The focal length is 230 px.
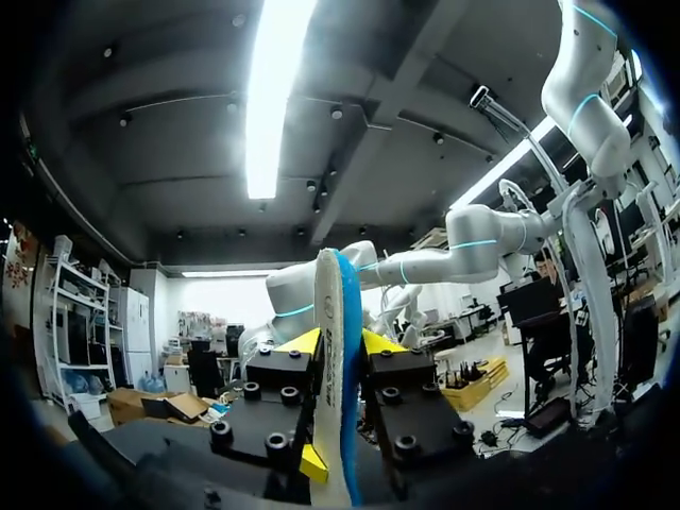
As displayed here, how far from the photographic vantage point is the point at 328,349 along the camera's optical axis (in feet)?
0.319

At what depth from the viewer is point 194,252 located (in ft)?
13.532

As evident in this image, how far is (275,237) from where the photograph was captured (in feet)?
15.585

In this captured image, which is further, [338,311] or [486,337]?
[486,337]

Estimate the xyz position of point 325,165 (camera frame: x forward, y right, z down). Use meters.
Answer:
(3.191, -0.247, -1.252)

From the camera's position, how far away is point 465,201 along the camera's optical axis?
122.47 inches

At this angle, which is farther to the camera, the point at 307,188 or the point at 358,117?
the point at 307,188

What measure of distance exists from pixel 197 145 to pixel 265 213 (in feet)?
6.337

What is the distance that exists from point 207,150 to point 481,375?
13.801ft

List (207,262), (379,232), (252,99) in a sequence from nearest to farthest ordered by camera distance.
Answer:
(252,99) < (207,262) < (379,232)

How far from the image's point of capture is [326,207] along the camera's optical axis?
11.910ft

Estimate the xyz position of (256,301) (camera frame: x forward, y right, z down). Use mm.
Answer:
(4506, -1843, 1126)

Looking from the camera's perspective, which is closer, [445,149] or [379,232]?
[445,149]

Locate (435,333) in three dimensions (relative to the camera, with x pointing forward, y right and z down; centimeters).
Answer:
(228.1, 105.8, 96.0)

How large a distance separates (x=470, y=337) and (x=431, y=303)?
4.812ft

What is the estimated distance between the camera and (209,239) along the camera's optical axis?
169.06 inches

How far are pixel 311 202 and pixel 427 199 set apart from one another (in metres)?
2.447

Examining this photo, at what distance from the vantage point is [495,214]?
0.461 meters

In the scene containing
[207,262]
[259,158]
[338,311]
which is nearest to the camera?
[338,311]

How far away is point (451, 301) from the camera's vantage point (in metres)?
5.599

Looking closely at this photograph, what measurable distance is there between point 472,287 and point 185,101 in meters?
7.643

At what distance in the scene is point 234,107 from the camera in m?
1.912

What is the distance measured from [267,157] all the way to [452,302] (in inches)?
227.57
